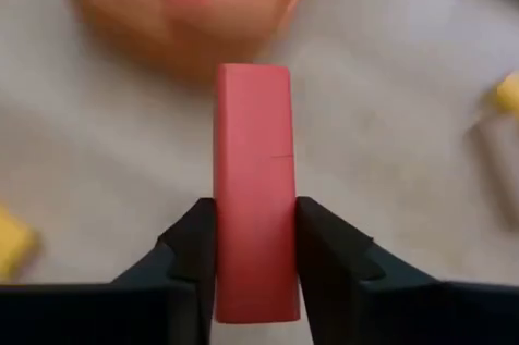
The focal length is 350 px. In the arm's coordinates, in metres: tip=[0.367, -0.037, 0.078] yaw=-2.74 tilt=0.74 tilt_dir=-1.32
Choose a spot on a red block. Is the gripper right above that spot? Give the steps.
Red block: at (254, 171)
Going straight down, the gripper lands at: (255, 210)
Offset right in the image ≈ -0.004 m
Offset up in the image ≈ 0.008 m
Image right, in the arm's axes = (cos(yaw), sin(yaw)) = (cos(-2.74), sin(-2.74)) = (-0.920, -0.391)
Image up, in the arm's axes = (-sin(yaw), cos(yaw)) = (0.391, -0.920)
Move = offset right × image right + offset up × image up = -0.004 × (-0.920, -0.391) + 0.008 × (0.391, -0.920) = (0.007, -0.006) m
New position = tip + move = (0.367, -0.037) + (0.007, -0.006) = (0.374, -0.043) m
Distance to move = √(0.007² + (-0.006)²) = 0.009 m
Lined up (within 0.02 m)? 0.009 < 0.02, so yes
